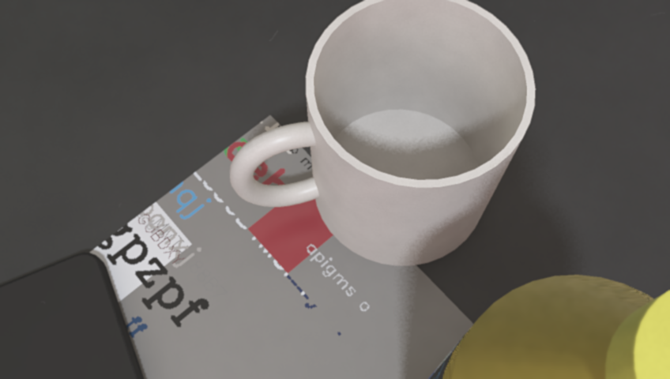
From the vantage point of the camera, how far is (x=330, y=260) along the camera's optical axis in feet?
1.12

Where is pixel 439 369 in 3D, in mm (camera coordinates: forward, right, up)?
(218, 32, -56)

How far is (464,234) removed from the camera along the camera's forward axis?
33.0 cm

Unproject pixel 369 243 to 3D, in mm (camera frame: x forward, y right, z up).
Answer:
(320, 16, -25)

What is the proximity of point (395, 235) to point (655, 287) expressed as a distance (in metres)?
0.14

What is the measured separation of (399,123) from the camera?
366 millimetres

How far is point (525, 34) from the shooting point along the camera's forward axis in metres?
0.39

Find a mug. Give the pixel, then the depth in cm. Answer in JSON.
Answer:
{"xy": [404, 123], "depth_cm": 36.6}

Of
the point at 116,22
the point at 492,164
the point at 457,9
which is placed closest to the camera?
the point at 492,164

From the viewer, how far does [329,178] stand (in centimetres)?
28.7

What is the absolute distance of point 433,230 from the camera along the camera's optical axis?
0.30 metres

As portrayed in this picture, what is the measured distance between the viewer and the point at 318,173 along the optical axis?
0.30 metres

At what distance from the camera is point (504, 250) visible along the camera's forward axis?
0.34 m

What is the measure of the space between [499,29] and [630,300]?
5.96 inches

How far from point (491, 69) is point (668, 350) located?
204mm

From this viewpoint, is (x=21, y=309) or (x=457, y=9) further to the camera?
(x=21, y=309)
